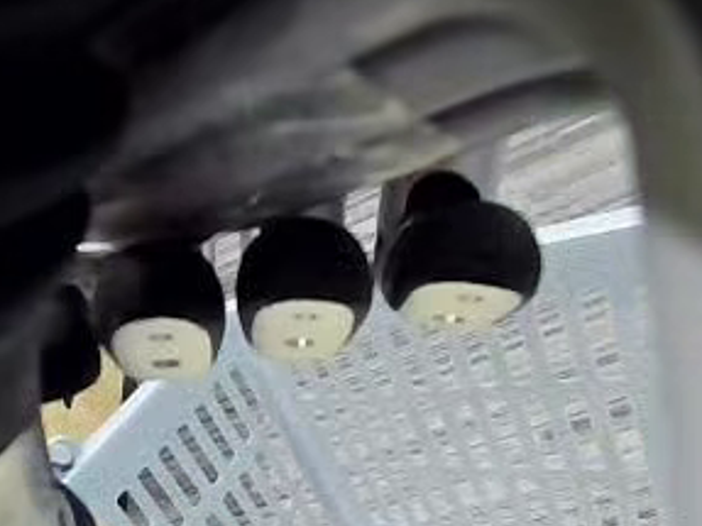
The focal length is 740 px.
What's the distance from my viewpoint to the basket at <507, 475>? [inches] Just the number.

12.5

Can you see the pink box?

no

